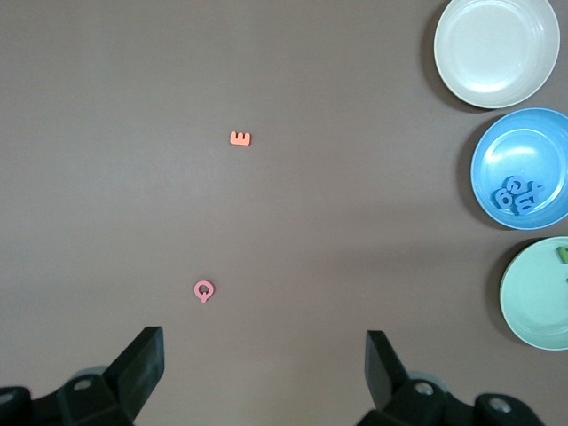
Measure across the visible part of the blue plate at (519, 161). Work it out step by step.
Physical size ≈ 19.3 cm
Edge pixels: (519, 110), (519, 228)
Apparent size = 228 - 110 = 118 px
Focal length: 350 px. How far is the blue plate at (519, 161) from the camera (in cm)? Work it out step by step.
Distance = focal length × physical size / apparent size = 350 × 19.3 / 118 = 57.2 cm
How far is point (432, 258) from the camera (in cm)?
59.7
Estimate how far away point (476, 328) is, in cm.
60.9
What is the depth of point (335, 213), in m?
0.588
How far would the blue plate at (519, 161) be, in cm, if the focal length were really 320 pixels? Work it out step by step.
Distance = focal length × physical size / apparent size = 320 × 19.3 / 118 = 52.3 cm
